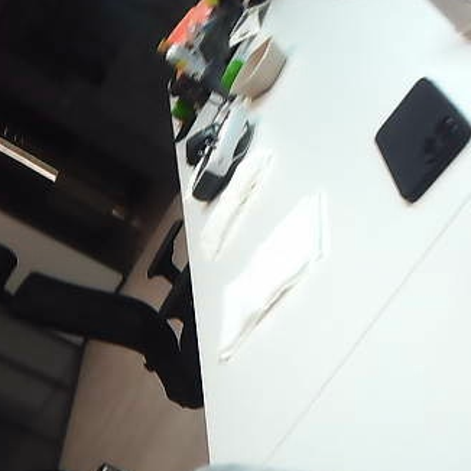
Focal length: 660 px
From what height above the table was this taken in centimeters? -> ~26.1cm.
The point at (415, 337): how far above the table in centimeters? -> ~0.0cm.
